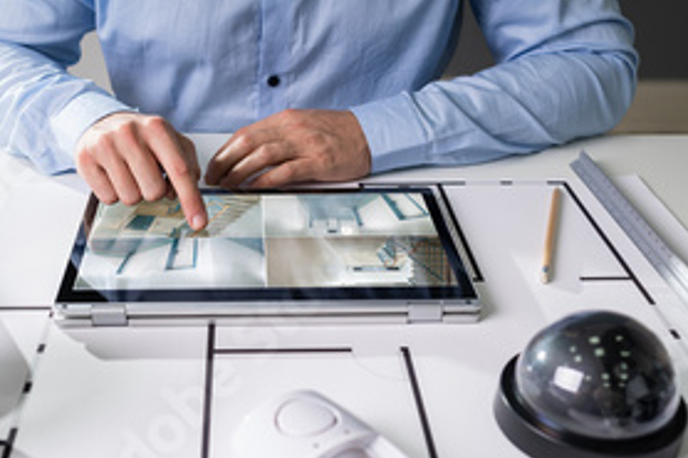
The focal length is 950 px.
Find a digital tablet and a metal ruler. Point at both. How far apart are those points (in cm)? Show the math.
Digital tablet: at (270, 261), depth ~ 72.2 cm
Metal ruler: at (659, 253), depth ~ 76.5 cm
Gap across the image ~ 31.2 cm
Depth gap = 76.5 - 72.2 = 4.3 cm
Straight-line distance = sqrt(gap across the image**2 + depth gap**2) = sqrt(31.2**2 + 4.3**2) = 31.5 cm
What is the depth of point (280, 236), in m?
0.748
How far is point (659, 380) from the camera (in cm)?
56.3
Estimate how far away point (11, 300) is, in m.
0.718
